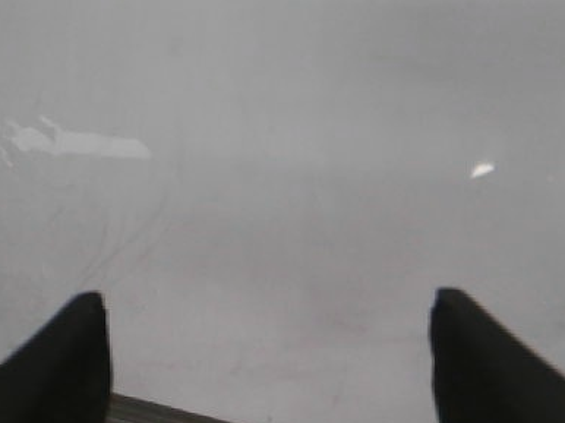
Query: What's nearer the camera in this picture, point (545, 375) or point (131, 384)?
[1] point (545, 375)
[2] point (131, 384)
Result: 1
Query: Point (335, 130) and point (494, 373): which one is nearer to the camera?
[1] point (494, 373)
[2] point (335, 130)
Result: 1
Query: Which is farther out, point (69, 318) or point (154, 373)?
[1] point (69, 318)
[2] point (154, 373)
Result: 2
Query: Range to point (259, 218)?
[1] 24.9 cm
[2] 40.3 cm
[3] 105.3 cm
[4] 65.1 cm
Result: 1
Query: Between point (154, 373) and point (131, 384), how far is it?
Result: 1.1 cm
